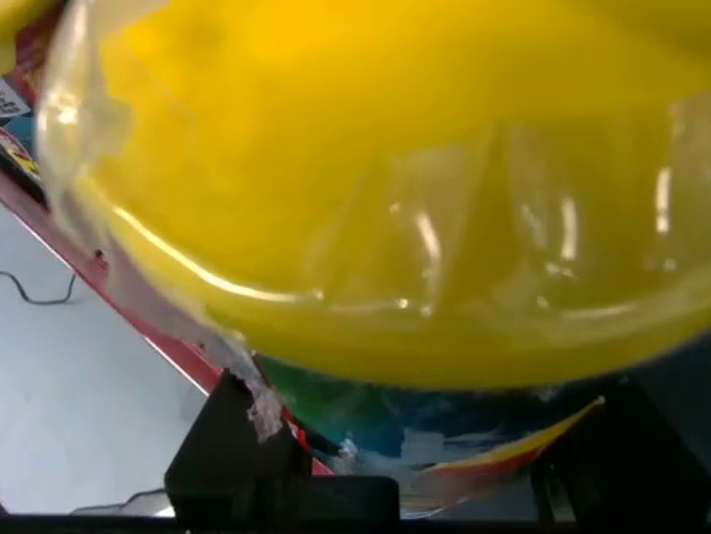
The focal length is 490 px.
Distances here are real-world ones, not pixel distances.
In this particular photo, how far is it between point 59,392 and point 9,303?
34.8 centimetres

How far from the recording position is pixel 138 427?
125.8 centimetres

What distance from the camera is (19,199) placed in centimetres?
41.7

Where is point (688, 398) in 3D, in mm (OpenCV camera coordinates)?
(203, 80, 298)

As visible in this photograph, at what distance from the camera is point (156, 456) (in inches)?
48.15

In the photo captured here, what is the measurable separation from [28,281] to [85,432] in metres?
0.52

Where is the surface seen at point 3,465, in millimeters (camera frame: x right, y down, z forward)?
(-872, 491, 1253)

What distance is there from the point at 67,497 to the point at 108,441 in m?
0.14

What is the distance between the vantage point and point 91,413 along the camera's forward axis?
129.1cm

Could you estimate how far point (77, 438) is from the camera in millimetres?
1266

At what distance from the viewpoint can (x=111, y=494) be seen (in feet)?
3.89

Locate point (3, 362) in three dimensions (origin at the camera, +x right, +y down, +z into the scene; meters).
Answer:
(-0.965, 0.262, 1.383)

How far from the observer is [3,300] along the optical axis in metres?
1.47

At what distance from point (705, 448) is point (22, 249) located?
1.77m

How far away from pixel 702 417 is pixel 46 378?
149.4 cm

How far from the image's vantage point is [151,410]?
1.27 meters

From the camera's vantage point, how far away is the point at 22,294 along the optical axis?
1471 millimetres
